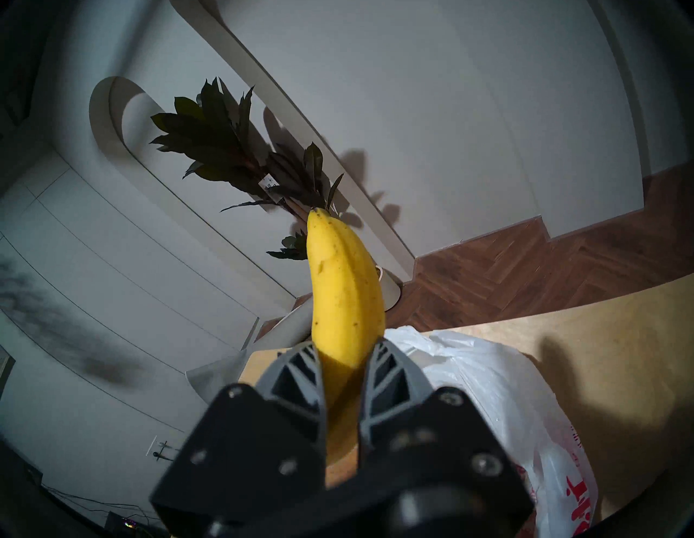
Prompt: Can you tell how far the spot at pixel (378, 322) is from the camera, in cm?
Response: Roughly 11.7cm.

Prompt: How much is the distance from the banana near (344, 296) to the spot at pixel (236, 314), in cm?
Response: I'd say 263.8cm.

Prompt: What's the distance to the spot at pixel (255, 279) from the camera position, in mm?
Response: 2314mm or so.

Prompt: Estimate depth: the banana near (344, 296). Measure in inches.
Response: About 4.5in from the camera.

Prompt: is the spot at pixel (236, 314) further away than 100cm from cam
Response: Yes.

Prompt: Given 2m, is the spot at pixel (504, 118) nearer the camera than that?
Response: Yes.

